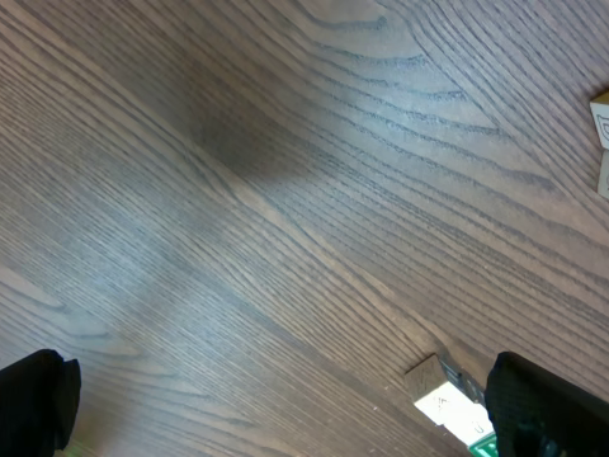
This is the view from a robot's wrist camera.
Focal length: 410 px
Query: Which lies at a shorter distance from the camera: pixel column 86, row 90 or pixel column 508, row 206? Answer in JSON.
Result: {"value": "pixel column 86, row 90"}
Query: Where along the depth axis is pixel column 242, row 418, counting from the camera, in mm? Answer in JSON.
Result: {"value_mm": 337}
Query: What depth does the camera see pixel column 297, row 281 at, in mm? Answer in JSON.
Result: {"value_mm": 289}
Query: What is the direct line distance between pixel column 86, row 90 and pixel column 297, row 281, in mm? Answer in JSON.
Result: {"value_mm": 180}
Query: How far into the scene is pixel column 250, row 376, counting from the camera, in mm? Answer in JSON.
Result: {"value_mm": 320}
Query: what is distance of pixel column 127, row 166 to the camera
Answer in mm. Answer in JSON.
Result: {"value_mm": 252}
